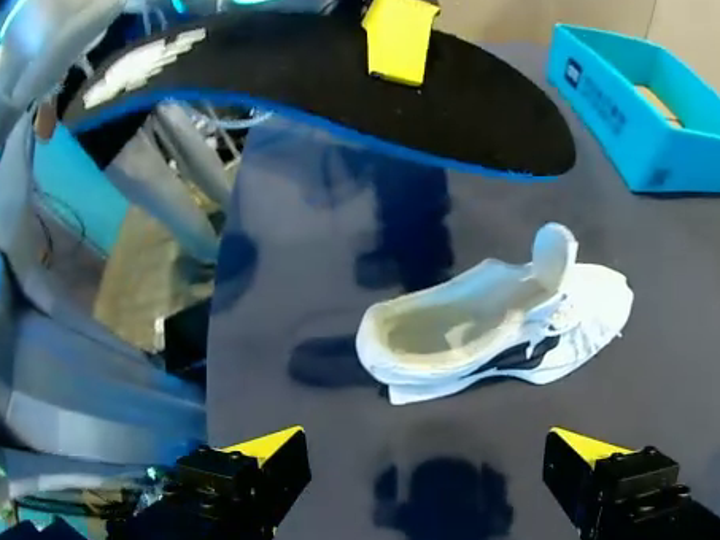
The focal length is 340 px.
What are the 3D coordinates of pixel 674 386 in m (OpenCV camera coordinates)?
(0.357, 0.126, 0.238)

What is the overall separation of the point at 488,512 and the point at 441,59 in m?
0.359

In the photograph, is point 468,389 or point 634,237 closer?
point 468,389

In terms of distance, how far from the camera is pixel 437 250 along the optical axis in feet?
1.314

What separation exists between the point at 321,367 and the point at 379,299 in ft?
0.335

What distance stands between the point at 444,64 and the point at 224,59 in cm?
8.7

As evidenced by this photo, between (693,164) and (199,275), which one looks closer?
(693,164)

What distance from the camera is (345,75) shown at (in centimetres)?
10.1

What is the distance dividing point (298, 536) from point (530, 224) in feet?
1.537

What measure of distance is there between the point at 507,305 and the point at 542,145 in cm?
17.1

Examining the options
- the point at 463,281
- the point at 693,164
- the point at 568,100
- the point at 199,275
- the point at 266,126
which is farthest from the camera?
the point at 199,275

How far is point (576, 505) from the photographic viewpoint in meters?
0.063

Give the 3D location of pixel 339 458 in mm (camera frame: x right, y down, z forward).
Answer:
(-29, 192, 308)

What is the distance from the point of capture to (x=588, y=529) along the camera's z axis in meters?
0.053

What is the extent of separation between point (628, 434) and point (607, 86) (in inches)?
20.03

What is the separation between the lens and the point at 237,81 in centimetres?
8.8

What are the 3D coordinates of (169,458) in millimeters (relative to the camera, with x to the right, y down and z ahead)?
(-460, 393, 582)

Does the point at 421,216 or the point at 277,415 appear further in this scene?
the point at 421,216

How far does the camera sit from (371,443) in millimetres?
308

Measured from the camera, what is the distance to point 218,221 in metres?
1.691

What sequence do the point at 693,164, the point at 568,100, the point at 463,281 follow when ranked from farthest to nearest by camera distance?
the point at 568,100
the point at 693,164
the point at 463,281

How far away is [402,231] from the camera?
42.6 cm

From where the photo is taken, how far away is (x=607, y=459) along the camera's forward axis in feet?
0.196
